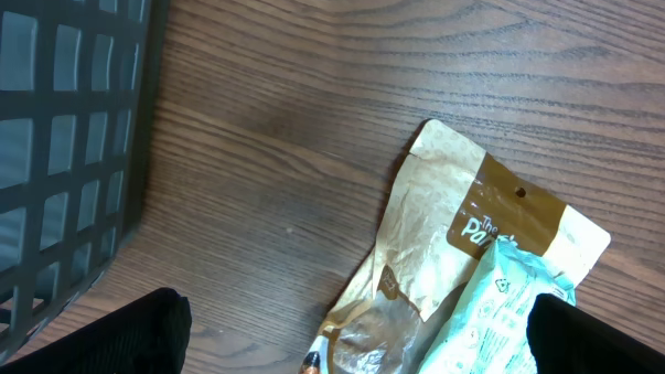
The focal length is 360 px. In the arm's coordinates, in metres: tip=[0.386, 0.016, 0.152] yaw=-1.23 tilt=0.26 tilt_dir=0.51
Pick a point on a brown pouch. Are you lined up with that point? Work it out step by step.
Brown pouch: pixel (461, 202)
Where the gripper would land: (363, 187)
Gap right in the picture ≈ 0.062 m
Gap up in the picture ≈ -0.003 m
Picture right, in the arm's axes = (cos(yaw), sin(yaw)) = (cos(-1.23), sin(-1.23)) = (0.334, -0.942)
Picture up, in the arm's axes = (-sin(yaw), cos(yaw)) = (0.942, 0.334)
Move = gap right × picture right + gap up × picture up = 0.062 × (0.334, -0.942) + (-0.003) × (0.942, 0.334) = (0.018, -0.059) m
Target = tip + move = (0.386, 0.016) + (0.018, -0.059) = (0.404, -0.043) m
Distance to move = √(0.018² + (-0.059)²) = 0.062 m
Lined up (within 0.02 m)? 0.062 ≥ 0.02, so no
